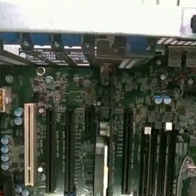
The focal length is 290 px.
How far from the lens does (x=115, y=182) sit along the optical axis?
0.995 ft

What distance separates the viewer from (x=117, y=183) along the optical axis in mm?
303

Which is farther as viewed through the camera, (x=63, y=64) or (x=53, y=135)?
(x=53, y=135)

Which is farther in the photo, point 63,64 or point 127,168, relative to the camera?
point 127,168

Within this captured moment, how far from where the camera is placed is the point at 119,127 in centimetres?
30.3

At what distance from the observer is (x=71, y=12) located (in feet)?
0.506

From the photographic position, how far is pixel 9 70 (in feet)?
1.003

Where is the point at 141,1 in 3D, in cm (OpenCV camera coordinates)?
(4.8, -10.4, 32.2)

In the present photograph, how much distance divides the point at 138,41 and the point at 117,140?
0.142 metres

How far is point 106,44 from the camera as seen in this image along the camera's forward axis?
0.193 metres

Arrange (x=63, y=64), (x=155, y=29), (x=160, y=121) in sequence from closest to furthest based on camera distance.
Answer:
(x=155, y=29) → (x=63, y=64) → (x=160, y=121)

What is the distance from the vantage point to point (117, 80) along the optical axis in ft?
0.999

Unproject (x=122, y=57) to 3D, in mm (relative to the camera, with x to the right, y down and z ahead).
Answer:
(17, -27, 196)

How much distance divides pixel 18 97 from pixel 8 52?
4.18 inches

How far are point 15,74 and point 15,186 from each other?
0.119m

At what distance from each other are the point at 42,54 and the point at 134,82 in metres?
0.119

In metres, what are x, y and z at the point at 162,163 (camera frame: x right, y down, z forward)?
(0.070, 0.071, 0.302)

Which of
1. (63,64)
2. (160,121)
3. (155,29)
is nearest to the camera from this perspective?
(155,29)

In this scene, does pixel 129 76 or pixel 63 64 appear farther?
pixel 129 76

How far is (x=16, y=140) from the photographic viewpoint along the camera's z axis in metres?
0.304

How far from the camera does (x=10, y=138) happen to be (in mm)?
304

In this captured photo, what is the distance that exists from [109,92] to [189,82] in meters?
0.083

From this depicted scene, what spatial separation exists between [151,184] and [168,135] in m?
0.058
